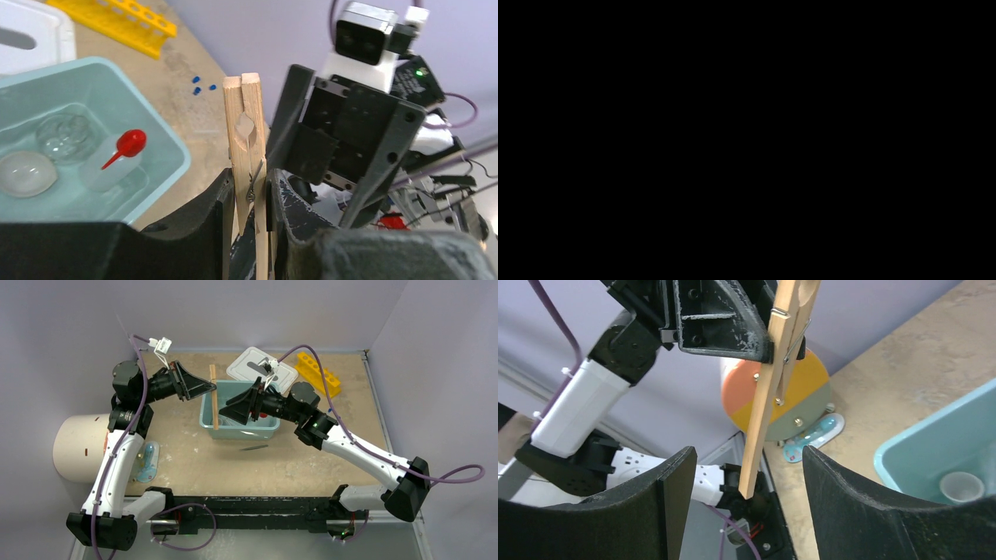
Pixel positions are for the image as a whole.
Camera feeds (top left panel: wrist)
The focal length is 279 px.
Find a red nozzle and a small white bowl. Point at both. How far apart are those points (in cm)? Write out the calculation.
Red nozzle: pixel (131, 143), depth ≈ 37.8 cm
Small white bowl: pixel (23, 173), depth ≈ 37.8 cm
Difference across the image ≈ 15.6 cm
Depth difference = 37.8 − 37.8 = 0.0 cm
Straight-line distance = √(difference across the image² + depth difference²) = √(15.6² + 0.0²) = 15.6 cm
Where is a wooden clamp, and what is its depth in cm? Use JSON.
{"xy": [245, 131], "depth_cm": 13.1}
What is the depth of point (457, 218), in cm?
71.4
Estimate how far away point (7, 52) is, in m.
0.439
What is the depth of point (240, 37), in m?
0.854
